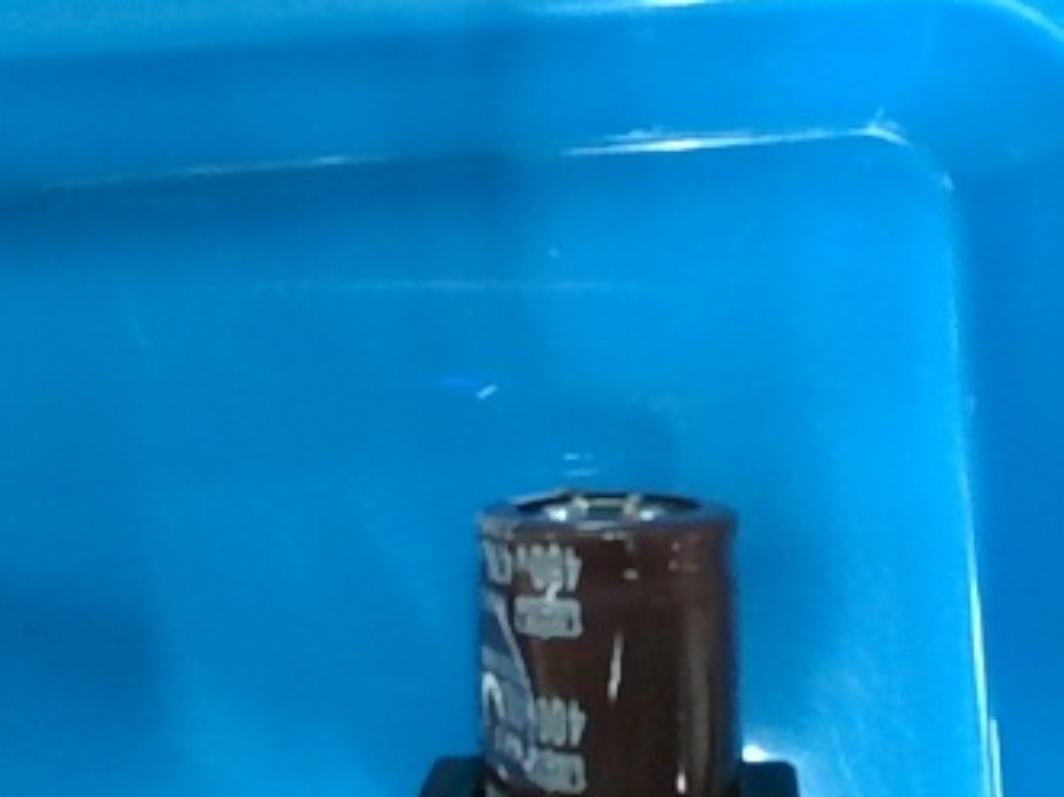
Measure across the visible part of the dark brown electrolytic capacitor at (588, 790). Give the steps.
Actual size ≈ 2.7 cm
Edge pixels: (486, 790), (734, 790)
Size in pixels = 734 − 486 = 248 px
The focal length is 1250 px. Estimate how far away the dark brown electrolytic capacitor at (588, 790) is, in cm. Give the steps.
Depth = focal length × actual size / size in pixels = 1250 × 2.7 / 248 = 13.6 cm
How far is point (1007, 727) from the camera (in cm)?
17.5
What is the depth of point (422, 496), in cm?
16.2
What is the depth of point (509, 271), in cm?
16.1
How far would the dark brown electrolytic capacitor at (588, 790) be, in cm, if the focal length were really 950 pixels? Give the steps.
Depth = focal length × actual size / size in pixels = 950 × 2.7 / 248 = 10.3 cm
